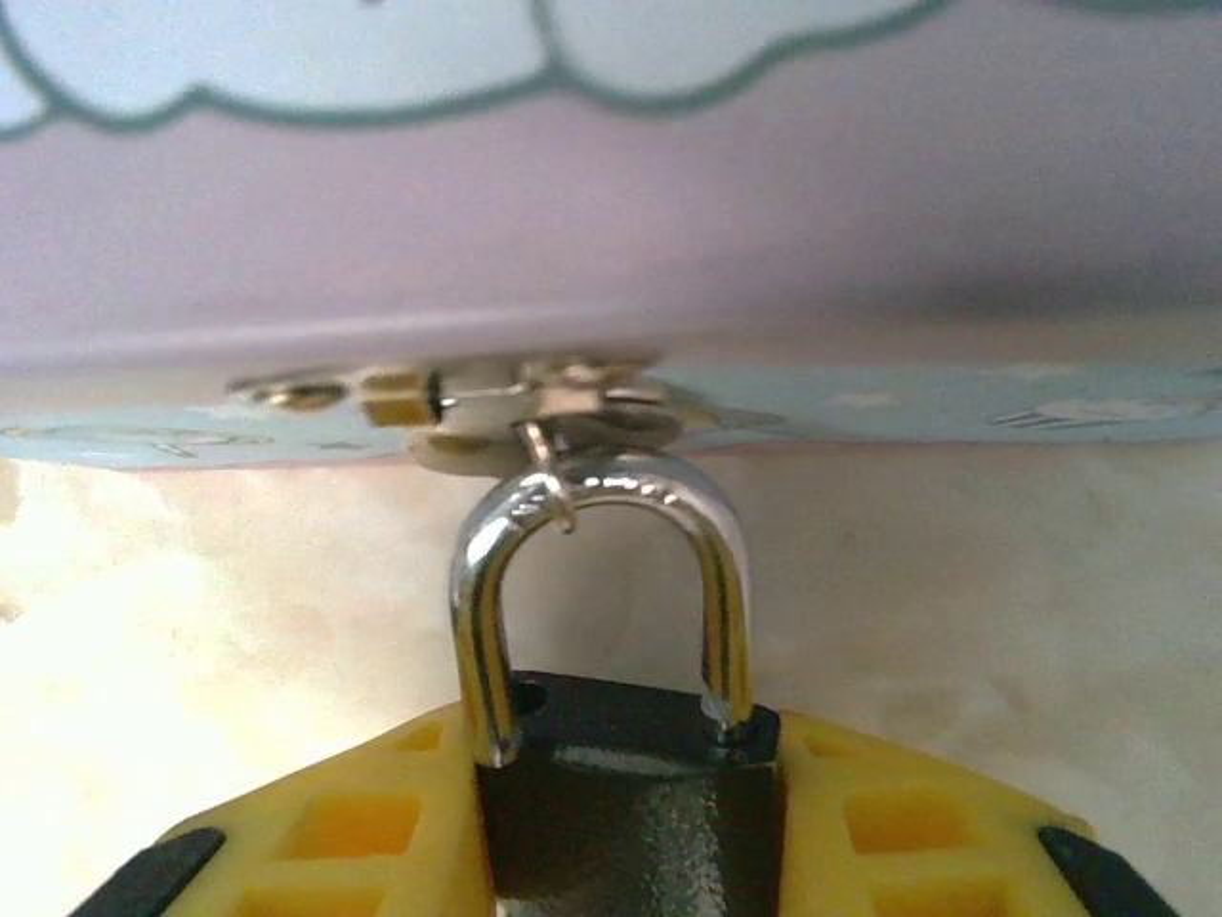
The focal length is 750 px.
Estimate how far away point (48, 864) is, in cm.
11.0
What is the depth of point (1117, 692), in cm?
9.1
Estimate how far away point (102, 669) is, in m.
0.111
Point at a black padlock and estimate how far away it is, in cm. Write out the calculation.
Location: (631, 801)
Edges: (464, 711), (748, 675)
Size in pixels = sqrt((748 - 464)^2 + (711 - 675)^2) = 286 px
Actual size ≈ 2.8 cm
Distance from the camera = focal length * actual size / size in pixels = 750 * 2.8 / 286 = 7.3 cm
